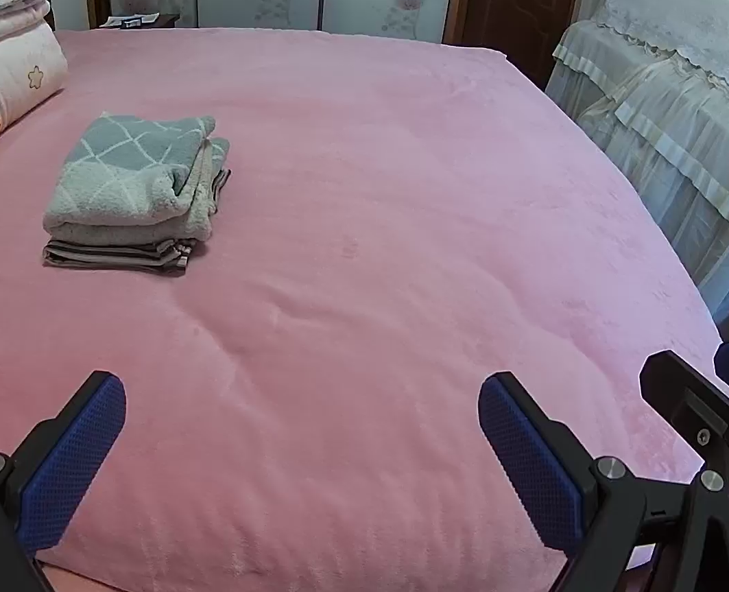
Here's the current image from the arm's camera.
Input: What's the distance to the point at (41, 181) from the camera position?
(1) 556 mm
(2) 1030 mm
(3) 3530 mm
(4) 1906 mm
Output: 1
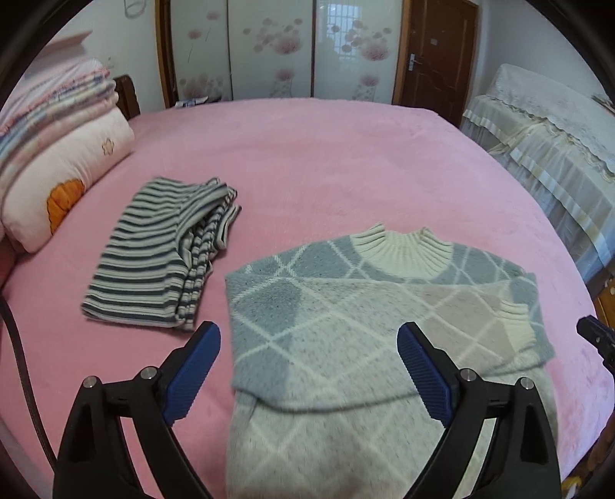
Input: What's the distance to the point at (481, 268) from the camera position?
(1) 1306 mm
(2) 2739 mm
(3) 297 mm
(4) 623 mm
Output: 3
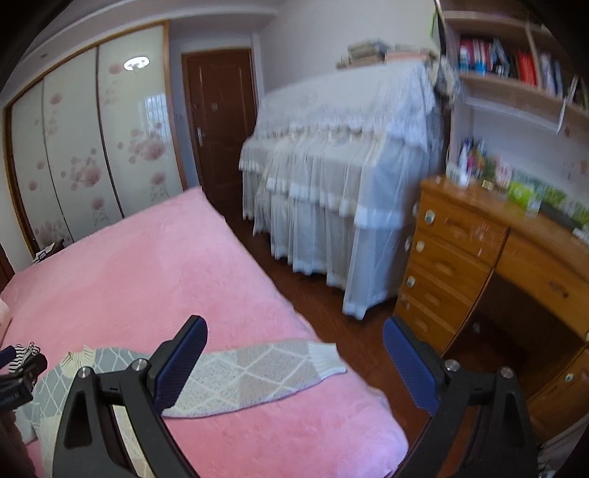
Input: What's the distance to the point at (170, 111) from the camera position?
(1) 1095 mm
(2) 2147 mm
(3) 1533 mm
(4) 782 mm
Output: 3
